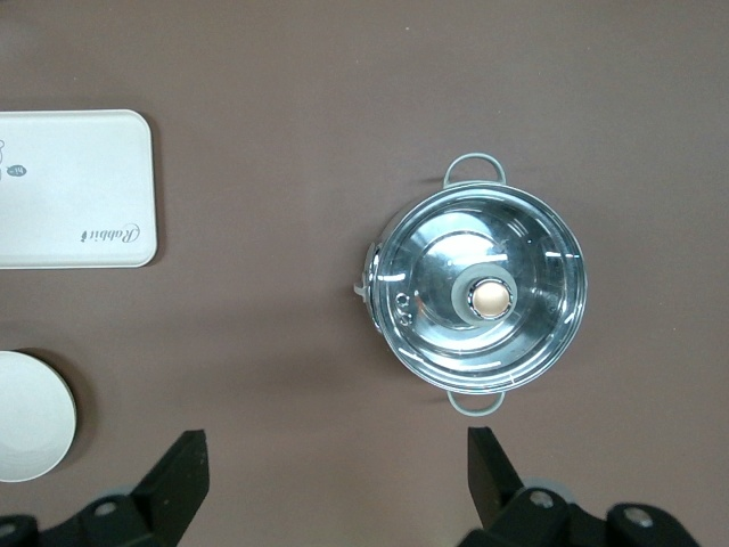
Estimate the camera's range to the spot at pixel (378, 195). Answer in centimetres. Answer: 61.9 centimetres
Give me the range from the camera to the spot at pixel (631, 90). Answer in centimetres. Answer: 59.6 centimetres
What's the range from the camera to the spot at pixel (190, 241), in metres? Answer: 0.632 metres
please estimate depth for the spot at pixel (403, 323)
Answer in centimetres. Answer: 49.6 centimetres
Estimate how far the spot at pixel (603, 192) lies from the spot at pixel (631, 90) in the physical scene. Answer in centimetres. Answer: 14.0 centimetres
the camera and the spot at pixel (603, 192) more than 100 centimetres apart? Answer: no
